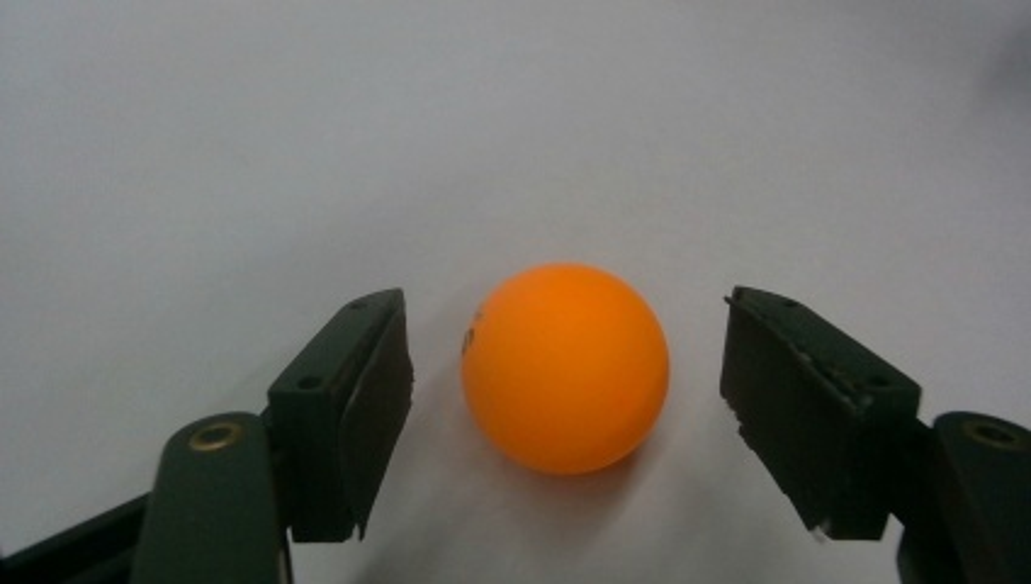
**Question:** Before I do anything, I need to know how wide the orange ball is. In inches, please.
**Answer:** The physical width of the orange ball comes out to 1.5 inches.

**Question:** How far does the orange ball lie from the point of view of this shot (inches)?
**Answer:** From where the picture was taken, the orange ball is about 3.4 inches away.

